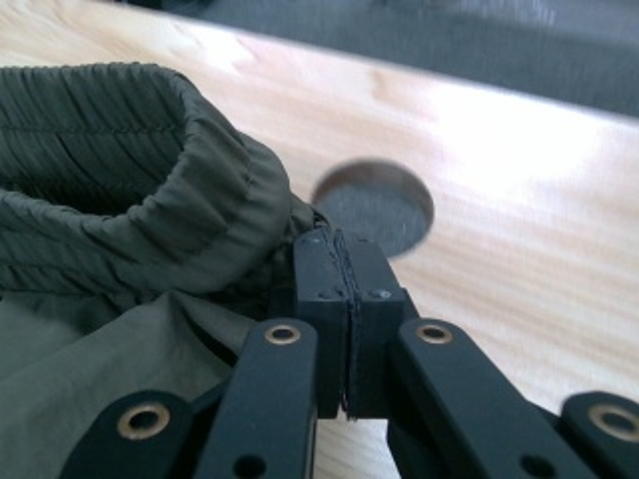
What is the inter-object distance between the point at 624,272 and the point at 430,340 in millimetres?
127

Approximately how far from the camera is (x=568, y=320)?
15.3cm

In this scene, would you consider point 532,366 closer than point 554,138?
Yes

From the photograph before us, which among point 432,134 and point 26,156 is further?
point 432,134

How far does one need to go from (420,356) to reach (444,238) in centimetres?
11.0

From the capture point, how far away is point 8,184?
164 mm

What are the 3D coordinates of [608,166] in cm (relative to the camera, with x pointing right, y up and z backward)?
(11.8, 3.0, -18.3)

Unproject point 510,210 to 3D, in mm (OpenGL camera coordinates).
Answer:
(75, 11, -175)

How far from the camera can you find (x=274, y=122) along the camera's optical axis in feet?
0.673

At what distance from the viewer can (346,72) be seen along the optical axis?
21.9 centimetres

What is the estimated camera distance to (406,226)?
0.571 ft

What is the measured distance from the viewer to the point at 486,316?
155 millimetres

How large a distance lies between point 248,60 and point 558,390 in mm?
202

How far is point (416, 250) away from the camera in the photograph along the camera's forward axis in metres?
0.169

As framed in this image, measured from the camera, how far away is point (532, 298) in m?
0.157

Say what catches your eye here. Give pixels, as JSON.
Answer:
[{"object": "waistband", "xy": [74, 200]}]

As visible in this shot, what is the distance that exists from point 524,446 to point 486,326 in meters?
0.108

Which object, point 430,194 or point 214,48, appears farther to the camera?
point 214,48
